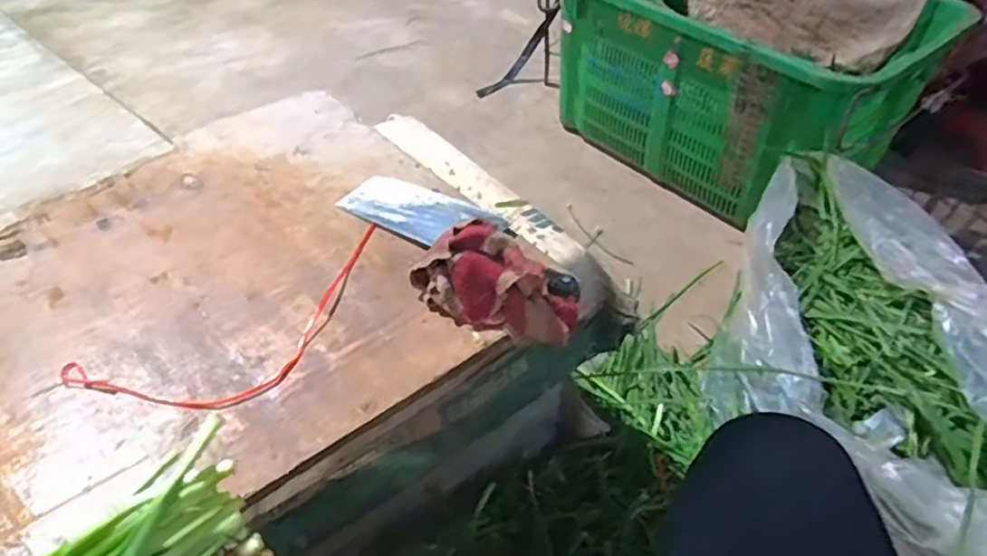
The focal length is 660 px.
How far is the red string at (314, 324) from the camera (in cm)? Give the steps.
Opposite edges: (60, 372), (377, 227)
True size ≈ 30.2 cm
Size in the image = √((377 − 60)² + (372 − 227)²) = 349 px
Depth = focal length × true size / size in the image = 660 × 30.2 / 349 = 57.1 cm
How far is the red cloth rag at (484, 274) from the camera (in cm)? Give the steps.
Opposite edges: (431, 245), (568, 338)
True size ≈ 14.5 cm
Size in the image = √((568 − 431)² + (338 − 245)²) = 166 px
Depth = focal length × true size / size in the image = 660 × 14.5 / 166 = 57.7 cm
